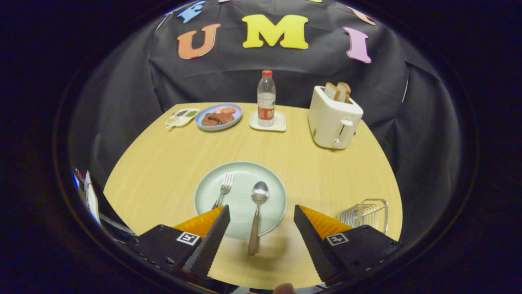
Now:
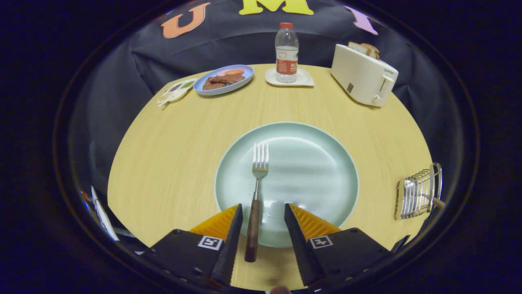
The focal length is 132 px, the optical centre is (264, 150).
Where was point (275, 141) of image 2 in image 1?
[238, 174]
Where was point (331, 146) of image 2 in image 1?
[275, 181]
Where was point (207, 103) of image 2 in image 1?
[202, 136]
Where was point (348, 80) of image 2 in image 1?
[314, 125]
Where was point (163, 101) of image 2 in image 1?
[170, 124]
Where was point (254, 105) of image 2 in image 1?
[234, 145]
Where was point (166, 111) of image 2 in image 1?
[171, 134]
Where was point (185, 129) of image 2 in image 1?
[184, 154]
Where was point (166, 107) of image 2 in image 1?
[172, 130]
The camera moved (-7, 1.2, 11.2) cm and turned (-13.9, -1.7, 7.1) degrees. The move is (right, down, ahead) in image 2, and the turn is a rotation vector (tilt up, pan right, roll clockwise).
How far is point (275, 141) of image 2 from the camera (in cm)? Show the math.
In image 1: (238, 174)
Lens distortion: small
With the camera's turn undone = (238, 174) rotated by (13.9, 1.7, -7.1) degrees = (244, 144)
Disparity in x = 244 - 275 = -31 px
Pixels from centre = 244 - 264 = -20 px
Depth = (focal length × move right - pixels from centre × move ahead) / disparity = (132 × (-7) - (-20) × 11.2) / (-31) = (-924 - (-224)) / (-31) = -700 / (-31) = 22.6 cm
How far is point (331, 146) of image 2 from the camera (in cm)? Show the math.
In image 1: (275, 181)
Lens distortion: too large to triangulate
Estimated depth ≈ 19.7 cm
